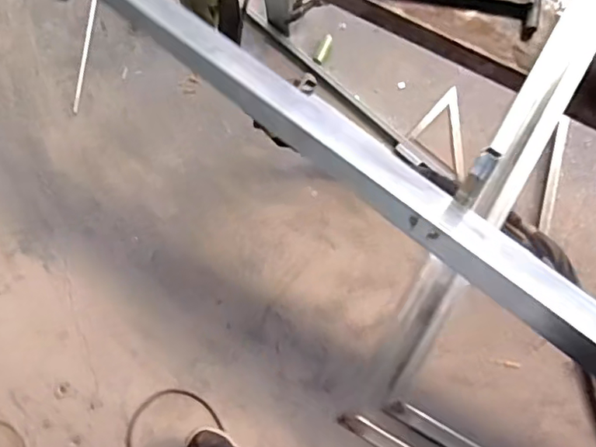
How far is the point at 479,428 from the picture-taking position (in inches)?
52.15

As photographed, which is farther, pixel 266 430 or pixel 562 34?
pixel 266 430

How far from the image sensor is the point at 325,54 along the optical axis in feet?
5.265

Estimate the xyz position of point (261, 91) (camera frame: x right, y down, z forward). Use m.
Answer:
(-0.040, -0.142, 0.627)

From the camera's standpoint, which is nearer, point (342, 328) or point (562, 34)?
point (562, 34)

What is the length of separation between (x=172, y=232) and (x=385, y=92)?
72.4cm

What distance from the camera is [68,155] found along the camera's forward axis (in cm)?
155.8

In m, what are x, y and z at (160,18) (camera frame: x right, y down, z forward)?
(-0.166, -0.245, 0.701)

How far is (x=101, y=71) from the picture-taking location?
1600 mm

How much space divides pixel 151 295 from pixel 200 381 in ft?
0.828

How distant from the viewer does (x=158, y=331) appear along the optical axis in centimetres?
140.6

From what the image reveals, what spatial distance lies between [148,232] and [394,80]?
80.2 cm

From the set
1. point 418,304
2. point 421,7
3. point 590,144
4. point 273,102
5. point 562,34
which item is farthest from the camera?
point 590,144

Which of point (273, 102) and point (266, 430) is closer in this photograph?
point (273, 102)

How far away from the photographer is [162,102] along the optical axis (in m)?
1.593

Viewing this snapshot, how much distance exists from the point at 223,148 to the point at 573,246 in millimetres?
951

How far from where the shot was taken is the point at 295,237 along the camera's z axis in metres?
1.492

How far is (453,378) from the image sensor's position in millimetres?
1336

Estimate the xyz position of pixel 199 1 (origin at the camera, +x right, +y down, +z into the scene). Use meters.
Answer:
(-0.183, -0.409, 1.082)

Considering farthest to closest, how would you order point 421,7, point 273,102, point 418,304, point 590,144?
1. point 590,144
2. point 421,7
3. point 418,304
4. point 273,102

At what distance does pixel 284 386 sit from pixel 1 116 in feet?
3.517

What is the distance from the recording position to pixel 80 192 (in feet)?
5.007

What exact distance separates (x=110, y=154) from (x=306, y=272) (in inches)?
24.96
